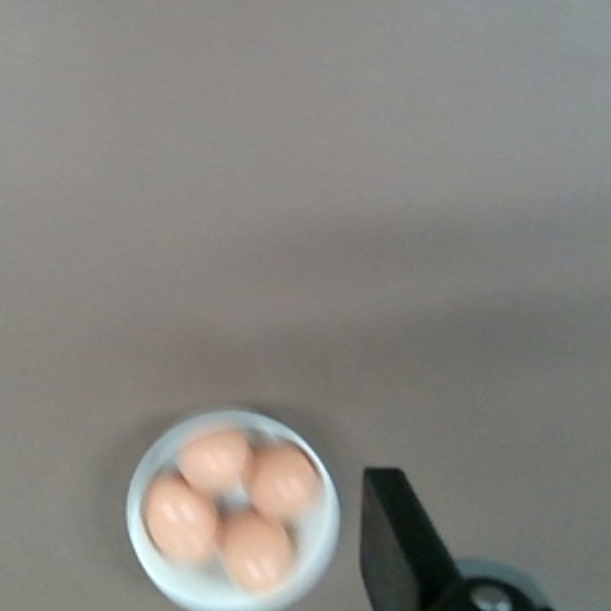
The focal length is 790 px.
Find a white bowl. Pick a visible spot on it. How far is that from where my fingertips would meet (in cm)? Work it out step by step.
Where the fingertips would meet: at (139, 484), depth ≈ 16.4 cm
White bowl: at (207, 591), depth ≈ 45.4 cm
Forward = object depth - fingertip depth = 45.4 - 16.4 = 29.0 cm
Right of the fingertips ≈ 2.0 cm
Down from the fingertips ≈ 16.9 cm
Distance = √(forward² + right² + down²) = √(29.0² + 2.0² + 16.9²) = 33.6 cm
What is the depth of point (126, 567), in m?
0.492
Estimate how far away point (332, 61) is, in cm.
46.9
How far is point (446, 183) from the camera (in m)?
0.481
